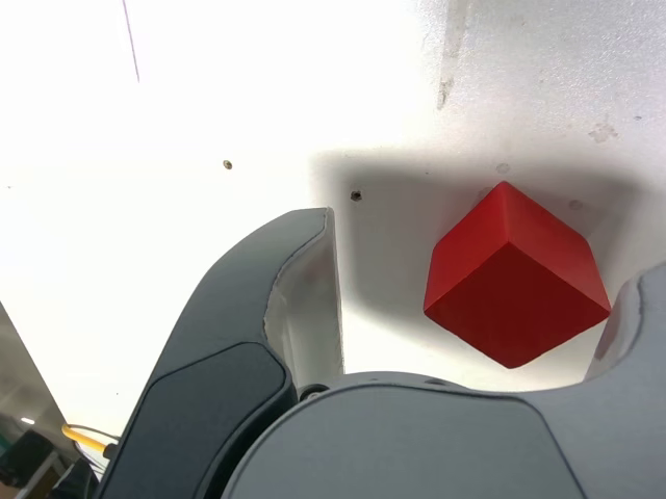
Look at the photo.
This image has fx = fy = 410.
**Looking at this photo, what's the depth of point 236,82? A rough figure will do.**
154mm

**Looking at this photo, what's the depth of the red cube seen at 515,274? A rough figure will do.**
118mm

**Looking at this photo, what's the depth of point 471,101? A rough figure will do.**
133mm

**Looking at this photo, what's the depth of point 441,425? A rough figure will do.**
56mm

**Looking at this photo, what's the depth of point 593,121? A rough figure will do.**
126mm

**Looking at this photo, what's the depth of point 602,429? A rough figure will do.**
54mm

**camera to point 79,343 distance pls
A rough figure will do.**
314mm

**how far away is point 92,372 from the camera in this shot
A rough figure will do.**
339mm

